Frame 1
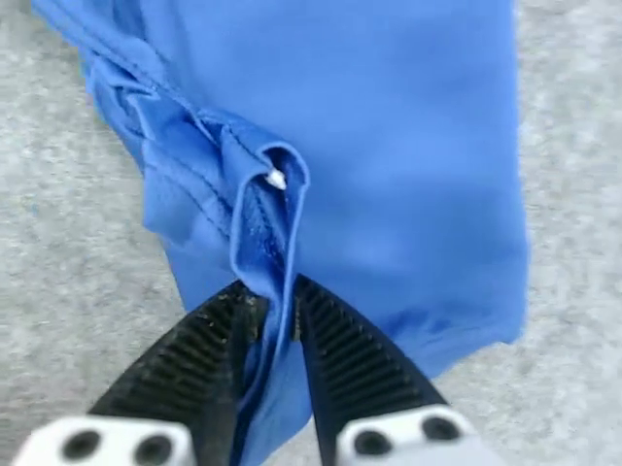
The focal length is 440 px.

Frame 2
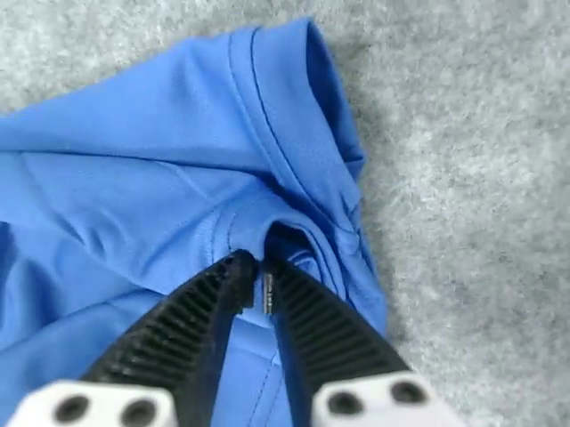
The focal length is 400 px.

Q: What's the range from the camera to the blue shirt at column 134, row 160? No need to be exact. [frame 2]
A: The camera is 0.14 meters from the blue shirt at column 134, row 160.
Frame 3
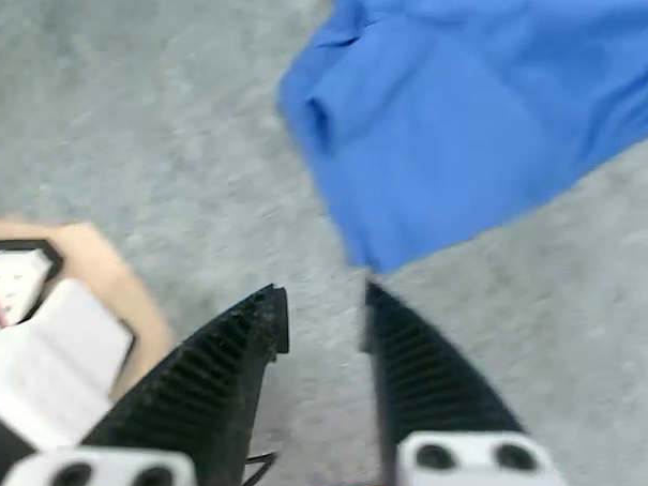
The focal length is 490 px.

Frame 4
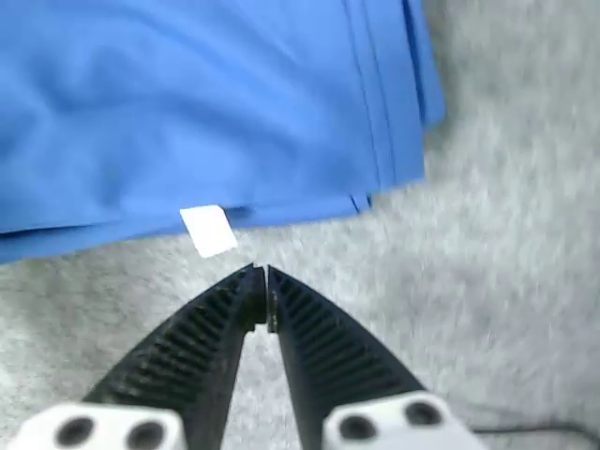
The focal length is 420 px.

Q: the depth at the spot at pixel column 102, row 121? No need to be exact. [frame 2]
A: I'd estimate 0.14 meters.
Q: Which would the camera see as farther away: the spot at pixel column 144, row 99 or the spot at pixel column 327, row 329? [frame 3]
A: Farther: the spot at pixel column 327, row 329
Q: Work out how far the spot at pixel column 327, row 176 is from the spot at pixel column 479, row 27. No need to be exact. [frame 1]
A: About 0.07 meters, straight-line.
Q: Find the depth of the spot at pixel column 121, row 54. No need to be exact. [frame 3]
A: Around 0.20 meters.
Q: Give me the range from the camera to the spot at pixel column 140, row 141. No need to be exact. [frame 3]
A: It's roughly 0.22 meters from the lens.
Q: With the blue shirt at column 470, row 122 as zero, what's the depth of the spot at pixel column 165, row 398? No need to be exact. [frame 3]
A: Depth difference is -0.14 meters.
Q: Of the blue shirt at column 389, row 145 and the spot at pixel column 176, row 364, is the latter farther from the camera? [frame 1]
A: No.
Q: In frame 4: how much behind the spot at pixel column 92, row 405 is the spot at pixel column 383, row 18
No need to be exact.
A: That's about 0.06 meters.
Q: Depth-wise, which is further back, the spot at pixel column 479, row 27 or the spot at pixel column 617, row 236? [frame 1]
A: The spot at pixel column 617, row 236 is the farther one.
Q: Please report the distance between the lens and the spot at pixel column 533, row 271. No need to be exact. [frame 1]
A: 0.19 meters or so.
